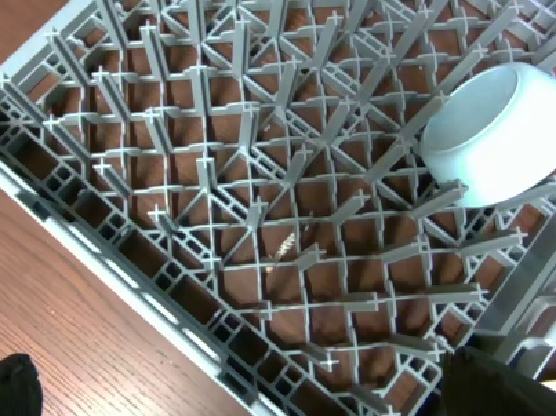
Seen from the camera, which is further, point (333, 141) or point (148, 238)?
point (333, 141)

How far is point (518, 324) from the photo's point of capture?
14.05 inches

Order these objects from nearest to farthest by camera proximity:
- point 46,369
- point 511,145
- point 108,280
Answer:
point 108,280, point 511,145, point 46,369

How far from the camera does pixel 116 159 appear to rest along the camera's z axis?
1.306ft

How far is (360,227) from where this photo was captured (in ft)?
1.354

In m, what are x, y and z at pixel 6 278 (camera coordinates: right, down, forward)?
(-0.244, 0.064, 0.378)

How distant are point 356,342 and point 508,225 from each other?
17.9cm

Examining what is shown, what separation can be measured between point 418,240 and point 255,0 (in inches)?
10.86

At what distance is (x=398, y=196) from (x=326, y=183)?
6.7 cm

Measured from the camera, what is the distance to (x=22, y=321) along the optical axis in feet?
1.222

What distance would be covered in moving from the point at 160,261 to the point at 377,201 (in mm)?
201

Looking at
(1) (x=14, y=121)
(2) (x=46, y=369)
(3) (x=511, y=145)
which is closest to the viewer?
(3) (x=511, y=145)

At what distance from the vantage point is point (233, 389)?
0.954ft

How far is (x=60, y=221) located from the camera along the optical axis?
0.990ft

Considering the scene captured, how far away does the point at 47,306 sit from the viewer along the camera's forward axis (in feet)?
1.239

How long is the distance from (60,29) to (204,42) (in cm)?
13.7

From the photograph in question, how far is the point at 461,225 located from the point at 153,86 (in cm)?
31.2

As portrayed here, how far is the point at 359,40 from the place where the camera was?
0.447m

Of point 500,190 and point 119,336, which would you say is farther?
point 119,336

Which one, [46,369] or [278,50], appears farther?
[278,50]

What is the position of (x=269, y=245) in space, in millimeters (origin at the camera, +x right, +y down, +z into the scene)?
(-8, 34, 399)

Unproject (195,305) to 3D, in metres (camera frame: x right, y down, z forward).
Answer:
(-0.072, 0.084, 0.380)

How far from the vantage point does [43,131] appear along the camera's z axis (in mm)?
396
